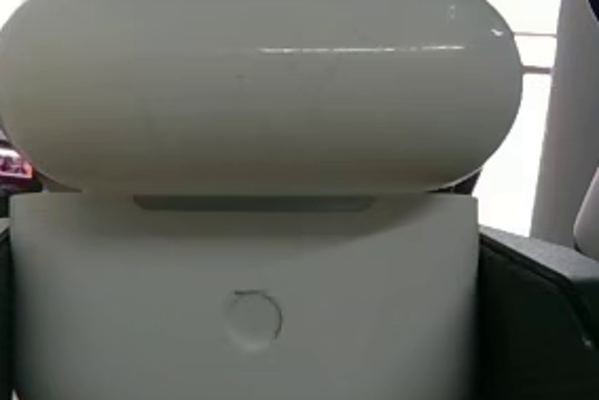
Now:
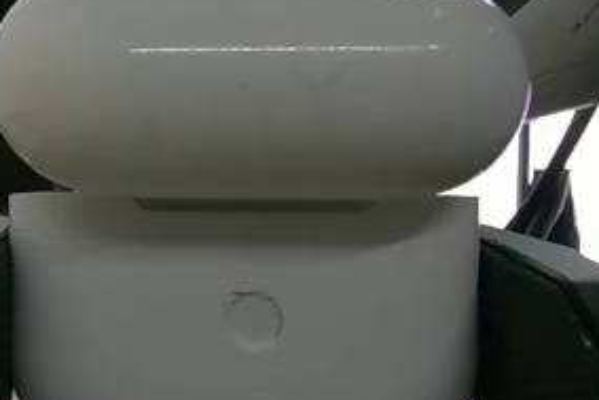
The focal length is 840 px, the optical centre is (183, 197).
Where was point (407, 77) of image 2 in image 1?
moved
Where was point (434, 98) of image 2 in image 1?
moved
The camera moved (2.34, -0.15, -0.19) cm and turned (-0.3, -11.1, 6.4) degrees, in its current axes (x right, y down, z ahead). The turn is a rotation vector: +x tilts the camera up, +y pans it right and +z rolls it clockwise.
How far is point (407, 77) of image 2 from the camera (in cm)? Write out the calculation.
In image 1: it moved, so can't triangulate
Depth by eye ≈ 7.3 cm
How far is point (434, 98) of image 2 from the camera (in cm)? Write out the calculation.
In image 1: it moved, so can't triangulate
Depth by eye ≈ 7.4 cm
